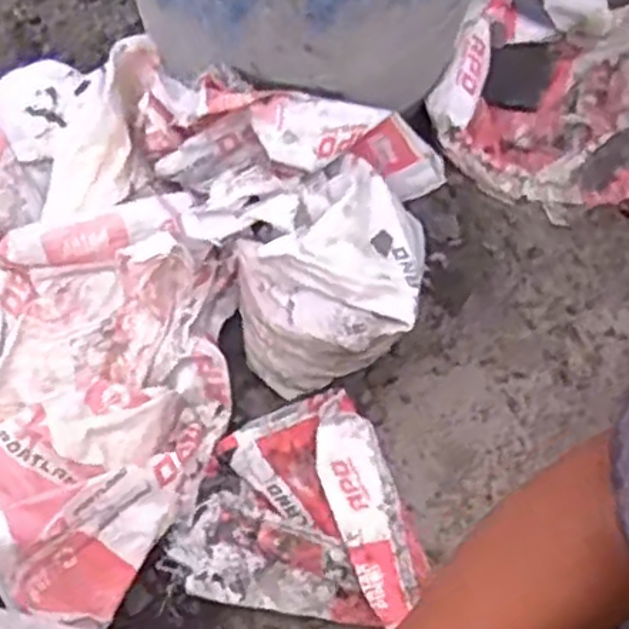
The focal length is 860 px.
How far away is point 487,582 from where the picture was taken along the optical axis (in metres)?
0.38

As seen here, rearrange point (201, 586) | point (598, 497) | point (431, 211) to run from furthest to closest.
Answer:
point (431, 211) → point (201, 586) → point (598, 497)

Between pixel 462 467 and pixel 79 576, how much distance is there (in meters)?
0.60

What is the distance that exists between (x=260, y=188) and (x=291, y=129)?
9.9 cm

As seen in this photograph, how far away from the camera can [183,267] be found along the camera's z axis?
1.35m

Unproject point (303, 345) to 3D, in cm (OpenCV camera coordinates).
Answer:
(-1.7, 4.9, 123.9)

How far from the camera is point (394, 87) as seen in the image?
1277 mm

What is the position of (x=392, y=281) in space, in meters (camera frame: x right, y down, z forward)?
(0.106, -0.039, 1.185)

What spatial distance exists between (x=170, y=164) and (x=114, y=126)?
0.324ft

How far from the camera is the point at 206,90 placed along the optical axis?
3.914 feet

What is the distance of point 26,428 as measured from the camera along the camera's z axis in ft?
4.08

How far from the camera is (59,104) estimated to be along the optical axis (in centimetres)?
134.7

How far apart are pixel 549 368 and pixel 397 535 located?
35.3 cm

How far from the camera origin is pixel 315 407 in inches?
52.12

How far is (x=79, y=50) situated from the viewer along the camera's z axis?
1531 millimetres

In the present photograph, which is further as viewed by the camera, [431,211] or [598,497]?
[431,211]

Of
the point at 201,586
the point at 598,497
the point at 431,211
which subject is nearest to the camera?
the point at 598,497

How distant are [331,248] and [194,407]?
0.34m

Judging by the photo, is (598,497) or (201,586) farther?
(201,586)

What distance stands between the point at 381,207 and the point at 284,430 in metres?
0.37

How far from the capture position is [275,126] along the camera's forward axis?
1.21 metres

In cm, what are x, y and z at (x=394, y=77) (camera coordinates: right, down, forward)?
(11.1, -32.4, 126.2)
